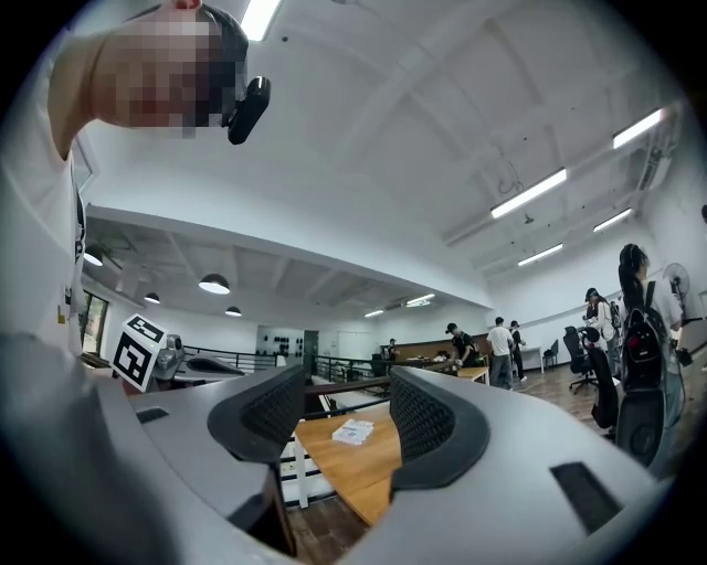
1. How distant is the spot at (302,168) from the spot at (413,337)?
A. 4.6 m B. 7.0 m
B
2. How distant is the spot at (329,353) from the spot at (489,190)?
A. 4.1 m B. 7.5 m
B
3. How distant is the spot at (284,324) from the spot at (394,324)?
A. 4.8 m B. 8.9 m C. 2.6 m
A
